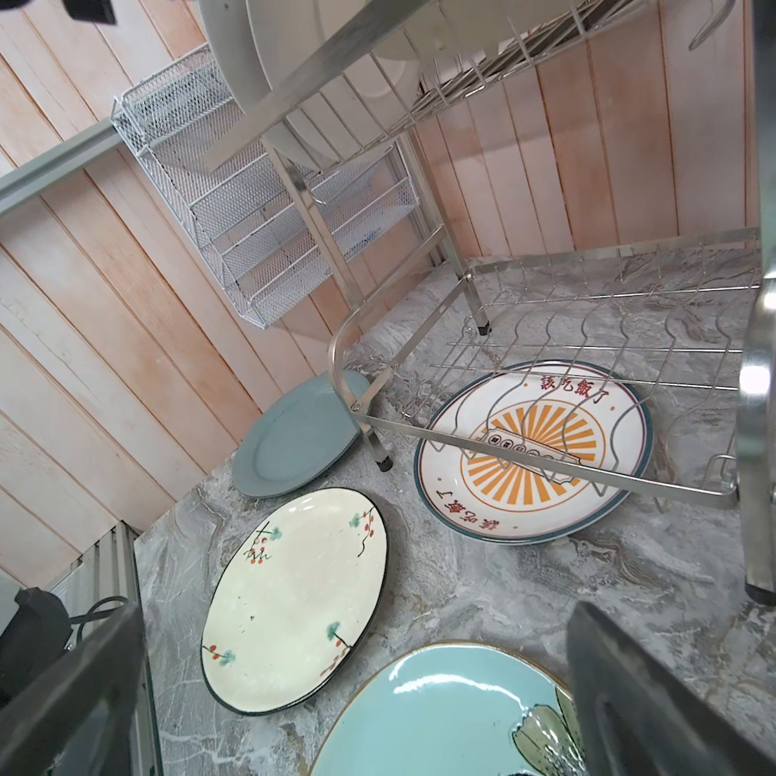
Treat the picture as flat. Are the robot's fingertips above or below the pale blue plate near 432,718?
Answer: Above.
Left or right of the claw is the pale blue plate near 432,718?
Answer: Right!
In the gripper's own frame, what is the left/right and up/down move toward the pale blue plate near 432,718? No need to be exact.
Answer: Right 5 cm and down 22 cm.
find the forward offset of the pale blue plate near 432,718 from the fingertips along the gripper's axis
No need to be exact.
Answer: Approximately 10 cm.
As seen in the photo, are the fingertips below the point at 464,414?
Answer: Yes.
